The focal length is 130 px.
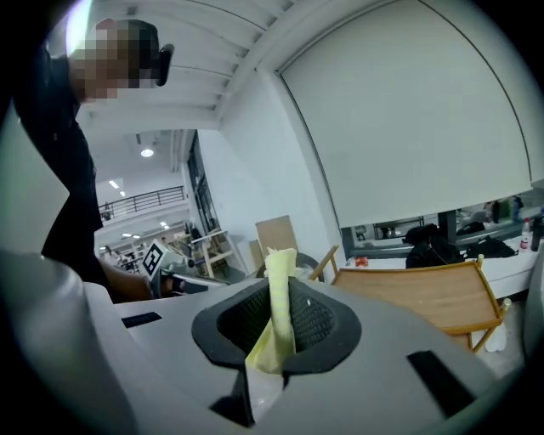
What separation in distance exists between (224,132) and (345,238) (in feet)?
7.131

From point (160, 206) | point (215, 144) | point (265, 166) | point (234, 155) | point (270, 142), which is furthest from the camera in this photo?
point (160, 206)

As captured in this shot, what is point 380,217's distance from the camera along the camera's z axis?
81.7 cm

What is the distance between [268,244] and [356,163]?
123.4cm

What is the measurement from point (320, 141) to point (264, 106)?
66.8cm

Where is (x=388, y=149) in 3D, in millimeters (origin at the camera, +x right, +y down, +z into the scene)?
(760, -460, 653)

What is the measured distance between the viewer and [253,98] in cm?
111.2

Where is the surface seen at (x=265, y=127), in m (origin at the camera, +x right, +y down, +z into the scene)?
(-0.115, -0.885, 1.122)

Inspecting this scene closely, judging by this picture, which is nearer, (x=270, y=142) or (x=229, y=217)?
(x=270, y=142)

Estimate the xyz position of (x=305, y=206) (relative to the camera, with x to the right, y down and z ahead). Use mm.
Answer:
(233, -86, 1046)

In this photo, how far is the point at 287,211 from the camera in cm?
120.9

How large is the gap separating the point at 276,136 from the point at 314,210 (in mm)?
746

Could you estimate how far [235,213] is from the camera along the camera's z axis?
202.7 cm

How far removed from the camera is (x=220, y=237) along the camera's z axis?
2.488 meters

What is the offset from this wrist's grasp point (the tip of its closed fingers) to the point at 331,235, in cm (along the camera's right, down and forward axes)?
(45.9, 10.7, 90.7)

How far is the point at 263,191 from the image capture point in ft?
4.537

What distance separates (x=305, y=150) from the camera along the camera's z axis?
0.975m

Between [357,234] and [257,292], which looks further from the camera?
[357,234]

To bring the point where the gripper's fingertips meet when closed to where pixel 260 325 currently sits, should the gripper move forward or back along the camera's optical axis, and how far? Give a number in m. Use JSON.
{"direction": "back", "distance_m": 0.024}

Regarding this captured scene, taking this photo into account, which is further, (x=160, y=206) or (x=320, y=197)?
(x=160, y=206)

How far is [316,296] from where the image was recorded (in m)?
0.071

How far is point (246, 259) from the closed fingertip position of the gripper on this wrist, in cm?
180.6

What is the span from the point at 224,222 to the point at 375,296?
8.280 ft

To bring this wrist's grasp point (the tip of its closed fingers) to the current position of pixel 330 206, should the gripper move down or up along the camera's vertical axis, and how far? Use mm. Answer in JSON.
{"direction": "up", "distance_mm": 143}

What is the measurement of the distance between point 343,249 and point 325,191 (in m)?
0.581

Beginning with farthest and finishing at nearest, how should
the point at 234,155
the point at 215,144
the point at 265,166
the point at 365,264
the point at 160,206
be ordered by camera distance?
the point at 160,206 > the point at 215,144 > the point at 234,155 > the point at 265,166 > the point at 365,264

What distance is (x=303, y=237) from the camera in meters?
1.143
